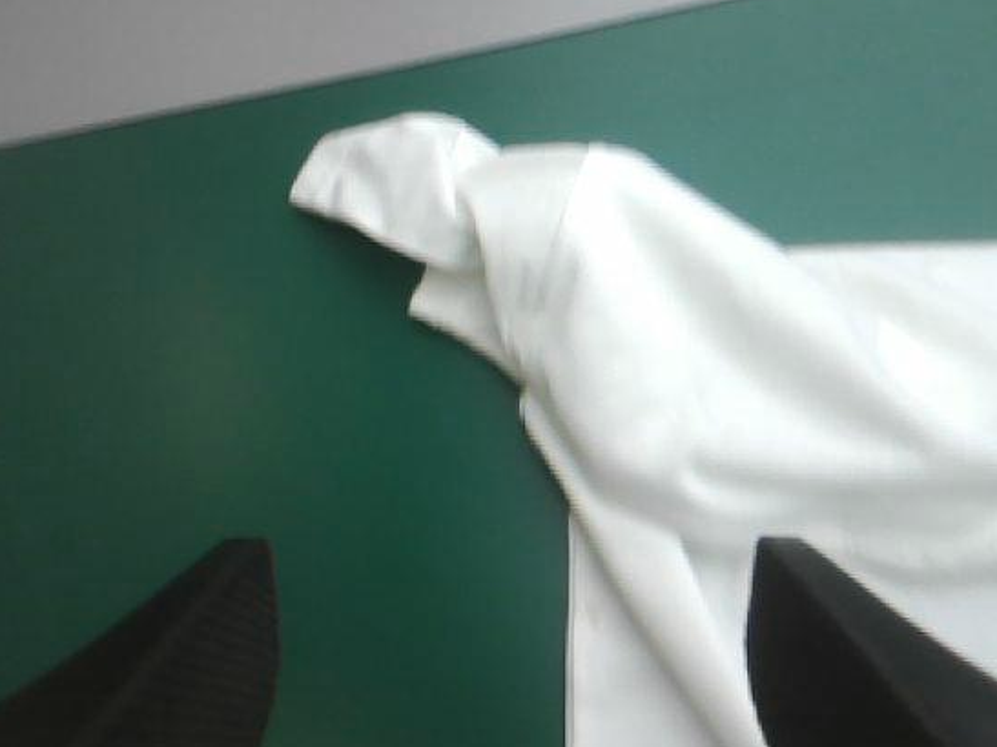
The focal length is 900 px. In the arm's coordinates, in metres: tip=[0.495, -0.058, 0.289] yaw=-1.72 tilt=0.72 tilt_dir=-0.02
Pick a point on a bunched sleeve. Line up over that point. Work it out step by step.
Bunched sleeve: at (389, 183)
Going straight down, the gripper lands at: (588, 655)
Error right in the image ≈ -0.069 m
Error up in the image ≈ 0.185 m
Image right, in the arm's axes = (cos(yaw), sin(yaw)) = (cos(-1.72), sin(-1.72)) = (-0.149, -0.989)
Image up, in the arm's axes = (-sin(yaw), cos(yaw)) = (0.989, -0.149)
Move = error right × image right + error up × image up = -0.069 × (-0.149, -0.989) + 0.185 × (0.989, -0.149) = (0.193, 0.041) m
Target = tip + move = (0.495, -0.058) + (0.193, 0.041) = (0.688, -0.017) m
Length of the move = √(0.193² + 0.041²) = 0.197 m
Lined up before moving (within 0.02 m)? 0.197 ≥ 0.02, so no
